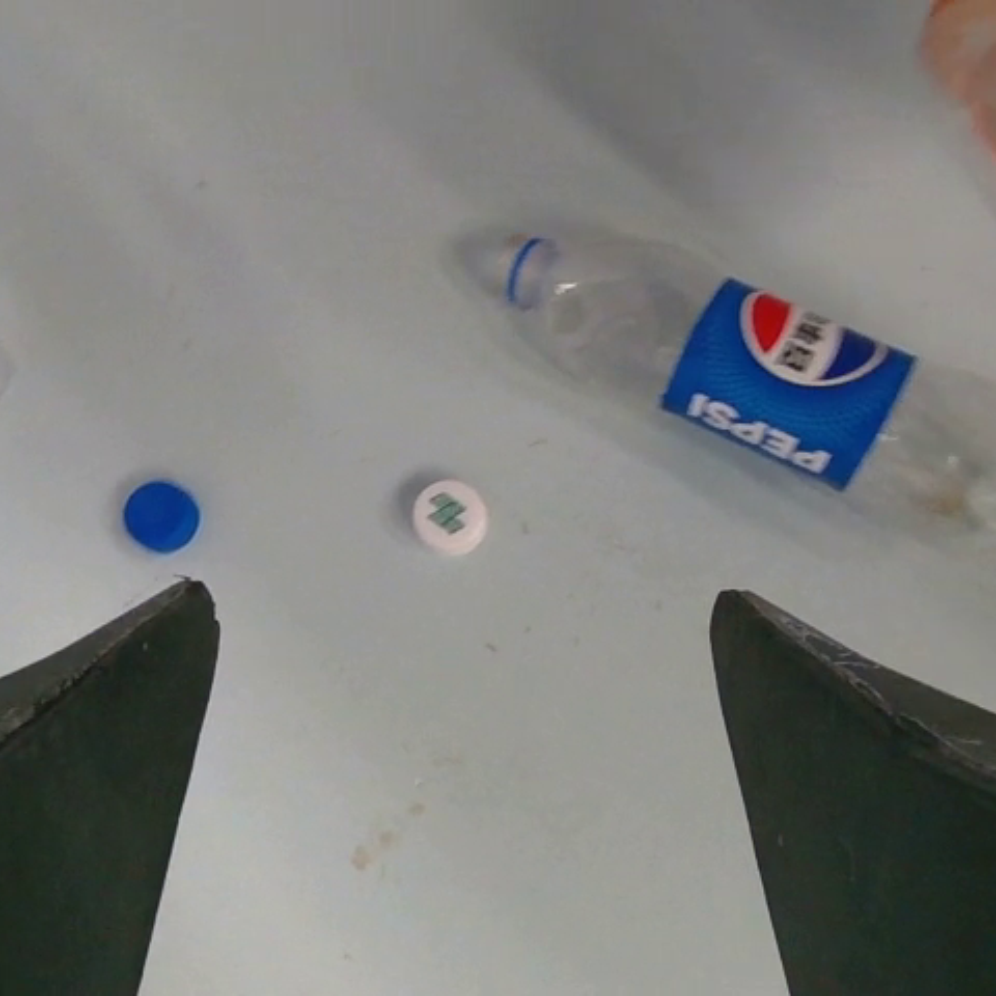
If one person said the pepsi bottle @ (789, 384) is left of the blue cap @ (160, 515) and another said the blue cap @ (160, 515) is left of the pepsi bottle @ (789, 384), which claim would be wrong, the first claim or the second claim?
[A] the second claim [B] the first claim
[B] the first claim

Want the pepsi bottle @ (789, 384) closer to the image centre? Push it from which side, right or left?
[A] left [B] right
[B] right

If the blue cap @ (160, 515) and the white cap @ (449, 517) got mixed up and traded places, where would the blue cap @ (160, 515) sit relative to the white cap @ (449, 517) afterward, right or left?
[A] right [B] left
[A] right

